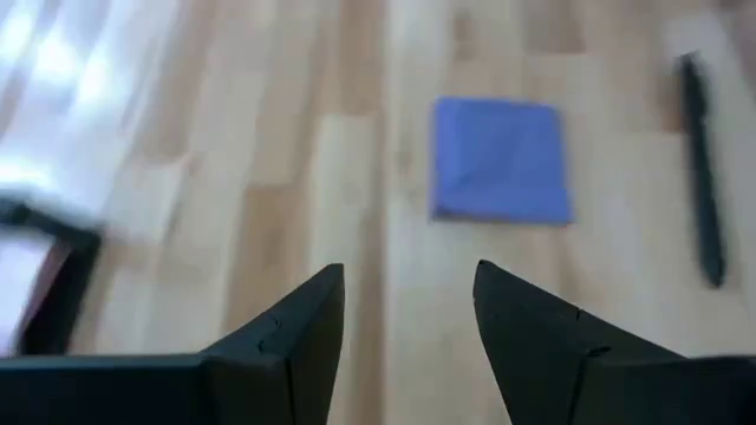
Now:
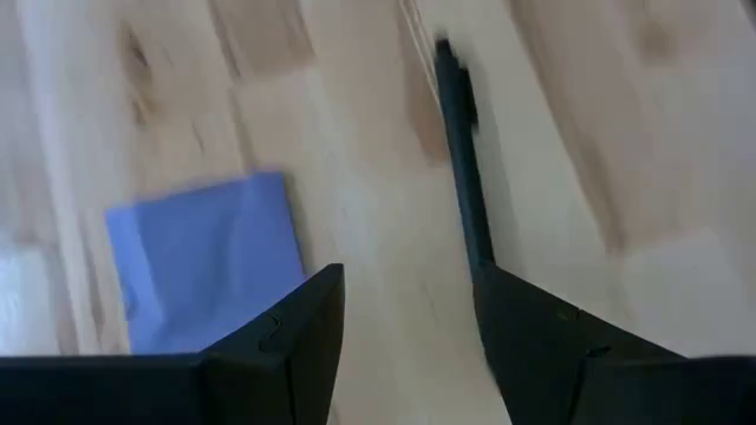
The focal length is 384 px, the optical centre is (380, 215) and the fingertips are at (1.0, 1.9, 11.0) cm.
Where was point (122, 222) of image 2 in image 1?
[442, 109]
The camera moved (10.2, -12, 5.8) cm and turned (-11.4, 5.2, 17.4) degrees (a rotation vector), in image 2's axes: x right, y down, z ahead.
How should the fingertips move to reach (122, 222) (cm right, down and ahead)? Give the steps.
Same point in image 1: (442, 109)
Lens distortion: small
With the camera's turn undone = (442, 109) rotated by (11.4, -5.2, -17.4) degrees = (362, 13)
Shift in x = 362 - 122 = 240 px
Pixels from centre = 362 - 380 = -18 px
Depth = (focal length × move right - pixels from centre × move ahead) / shift = (384 × 10.2 - (-18) × 5.8) / 240 = (3916.8 - (-104.4)) / 240 = 4021.2 / 240 = 16.8 cm
Right of the camera = (x - centre x) × depth / focal length = (122 - 380) × 16.8 / 384 = -11.3 cm
Down from the camera = (y - centre y) × depth / focal length = (222 - 215) × 16.8 / 384 = 0.3 cm
Offset = (right, down, depth) - fingertips = (-11.3, 0.3, 16.8) - (1.0, 1.9, 11.0) = (-12.3, -1.6, 5.8) cm
Between the fingers? no
